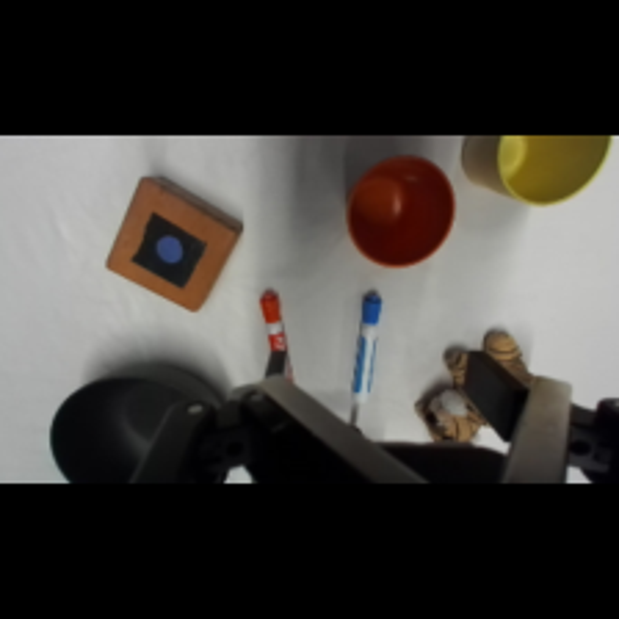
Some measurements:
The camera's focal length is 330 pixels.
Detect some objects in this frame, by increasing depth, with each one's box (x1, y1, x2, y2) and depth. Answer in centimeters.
1. orange wooden block: [108, 180, 243, 312]; 28.9 cm
2. yellow cup: [461, 135, 611, 207]; 29.4 cm
3. red cup: [348, 158, 456, 268]; 31.4 cm
4. red marker: [260, 290, 293, 381]; 33.8 cm
5. blue marker: [351, 293, 381, 426]; 34.2 cm
6. tiger plush toy: [415, 332, 533, 442]; 37.4 cm

